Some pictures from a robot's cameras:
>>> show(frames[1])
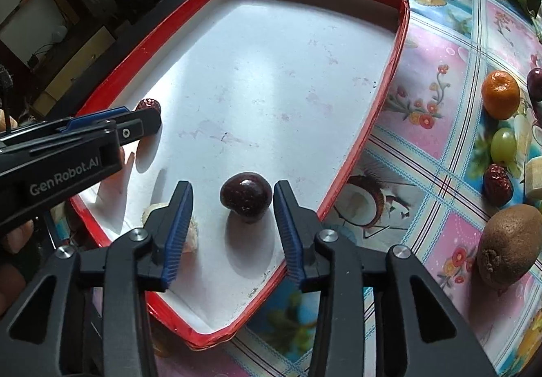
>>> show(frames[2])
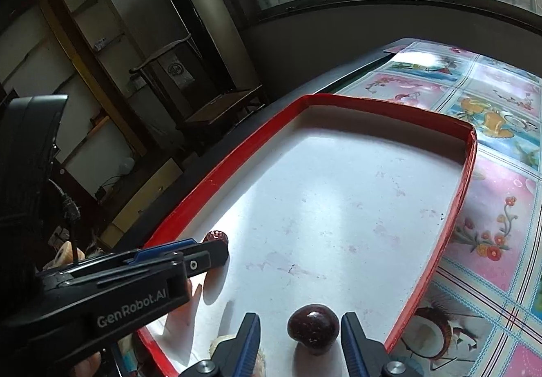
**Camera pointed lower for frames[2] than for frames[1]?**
no

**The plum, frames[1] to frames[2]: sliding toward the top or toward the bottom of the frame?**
toward the bottom

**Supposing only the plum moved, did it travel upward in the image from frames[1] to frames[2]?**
no

